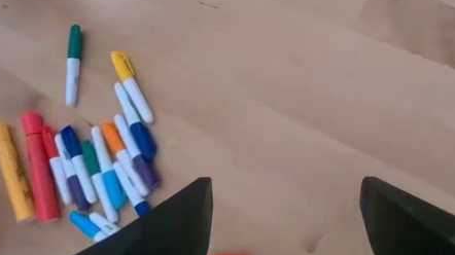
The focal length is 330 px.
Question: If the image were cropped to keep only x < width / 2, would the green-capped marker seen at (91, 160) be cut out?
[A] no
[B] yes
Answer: [A] no

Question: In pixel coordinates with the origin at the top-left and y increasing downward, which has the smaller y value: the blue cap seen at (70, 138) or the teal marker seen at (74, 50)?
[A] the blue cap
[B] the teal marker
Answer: [B] the teal marker

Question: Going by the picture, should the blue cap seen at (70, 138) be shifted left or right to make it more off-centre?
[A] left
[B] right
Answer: [A] left

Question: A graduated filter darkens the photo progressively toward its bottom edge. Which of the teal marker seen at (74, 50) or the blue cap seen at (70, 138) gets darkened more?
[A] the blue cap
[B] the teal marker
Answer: [A] the blue cap

